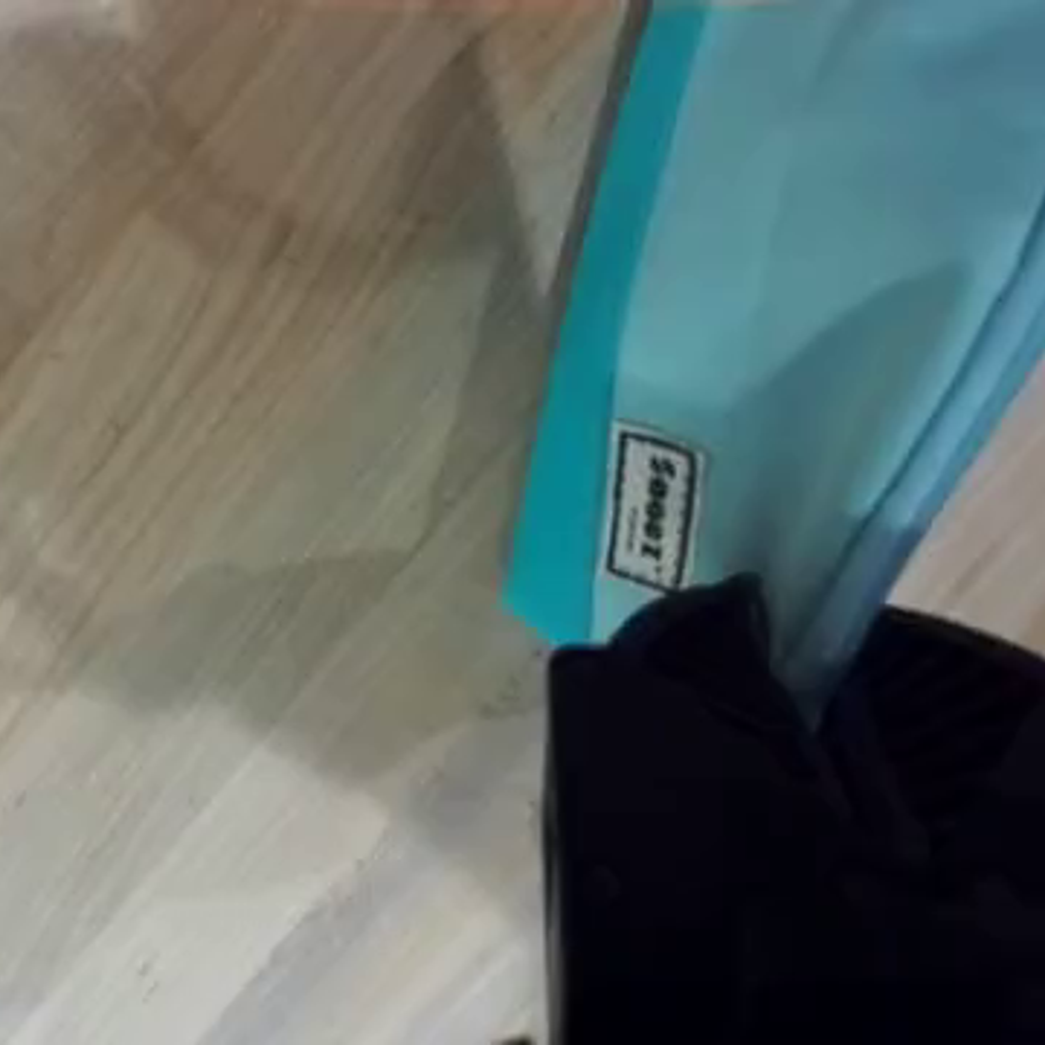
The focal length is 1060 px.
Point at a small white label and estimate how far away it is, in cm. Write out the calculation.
Pixel: (657, 492)
Opposite edges: (649, 584), (659, 436)
Apparent size = sqrt((659 - 649)**2 + (584 - 436)**2) = 148 px
Physical size ~ 2.9 cm
Distance = focal length * physical size / apparent size = 1060 * 2.9 / 148 = 20.8 cm
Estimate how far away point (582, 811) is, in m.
0.135
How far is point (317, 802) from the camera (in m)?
0.265
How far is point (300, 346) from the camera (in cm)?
21.4
